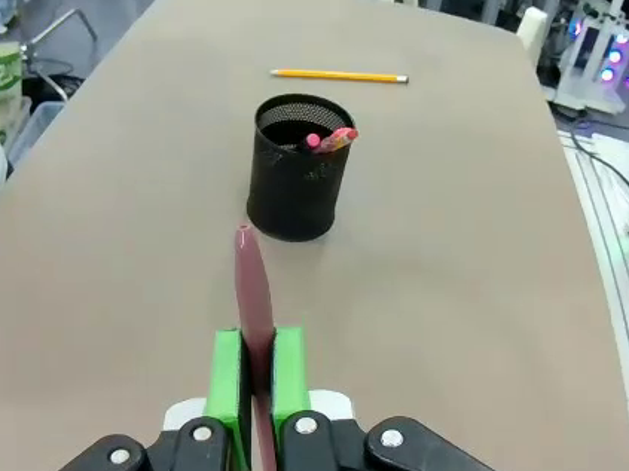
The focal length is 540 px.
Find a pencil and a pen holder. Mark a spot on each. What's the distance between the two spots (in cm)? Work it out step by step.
Pencil: at (278, 73), depth ≈ 65.5 cm
Pen holder: at (295, 182), depth ≈ 42.3 cm
Gap in the image plane ≈ 15.3 cm
Depth gap = 65.5 - 42.3 = 23.2 cm
Total distance = √(gap in the image plane² + depth gap²) = √(15.3² + 23.2²) = 27.8 cm
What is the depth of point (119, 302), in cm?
41.5
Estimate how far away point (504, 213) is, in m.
0.516
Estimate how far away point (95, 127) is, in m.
0.564
